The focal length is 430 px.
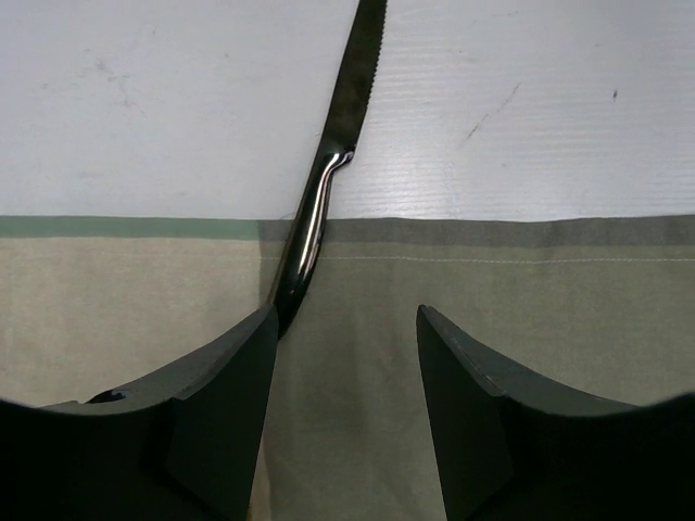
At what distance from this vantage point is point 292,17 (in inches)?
8.87

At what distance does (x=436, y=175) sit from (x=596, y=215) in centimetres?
8.3

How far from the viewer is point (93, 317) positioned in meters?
0.216

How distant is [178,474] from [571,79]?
24.3 centimetres

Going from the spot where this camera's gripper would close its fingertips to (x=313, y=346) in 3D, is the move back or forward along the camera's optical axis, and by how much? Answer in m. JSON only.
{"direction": "forward", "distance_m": 0.061}

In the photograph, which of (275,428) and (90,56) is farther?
(90,56)

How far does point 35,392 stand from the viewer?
213 millimetres

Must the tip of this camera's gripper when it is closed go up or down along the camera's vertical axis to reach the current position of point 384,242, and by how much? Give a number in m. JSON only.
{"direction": "up", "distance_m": 0.029}

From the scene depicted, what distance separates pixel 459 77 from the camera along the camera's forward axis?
0.220m

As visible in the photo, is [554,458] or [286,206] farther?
[286,206]

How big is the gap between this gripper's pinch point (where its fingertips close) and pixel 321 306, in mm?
64

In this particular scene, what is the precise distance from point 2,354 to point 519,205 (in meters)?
0.274

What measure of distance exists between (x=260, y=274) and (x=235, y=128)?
0.257 ft

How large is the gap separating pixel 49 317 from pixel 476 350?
219 mm

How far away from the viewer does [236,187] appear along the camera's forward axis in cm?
22.2

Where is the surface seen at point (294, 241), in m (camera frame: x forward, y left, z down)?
(0.213, 0.028, -0.013)

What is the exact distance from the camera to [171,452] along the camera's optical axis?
0.209 ft

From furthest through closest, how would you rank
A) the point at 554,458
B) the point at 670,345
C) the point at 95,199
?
the point at 95,199 > the point at 670,345 > the point at 554,458

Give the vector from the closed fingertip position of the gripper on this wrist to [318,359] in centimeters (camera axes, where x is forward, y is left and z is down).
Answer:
(6.0, 1.4, 2.8)

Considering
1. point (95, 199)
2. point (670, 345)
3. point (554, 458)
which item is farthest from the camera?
point (95, 199)

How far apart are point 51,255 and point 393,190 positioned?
0.594 feet

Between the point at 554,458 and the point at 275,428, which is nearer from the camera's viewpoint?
the point at 554,458

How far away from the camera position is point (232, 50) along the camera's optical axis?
0.226 m

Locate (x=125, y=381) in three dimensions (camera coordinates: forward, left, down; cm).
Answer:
(21.4, 11.4, 5.8)

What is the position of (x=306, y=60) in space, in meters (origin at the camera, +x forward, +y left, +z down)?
(0.224, 0.023, -0.109)

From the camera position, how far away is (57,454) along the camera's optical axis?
0.044 metres

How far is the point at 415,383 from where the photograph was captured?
206mm
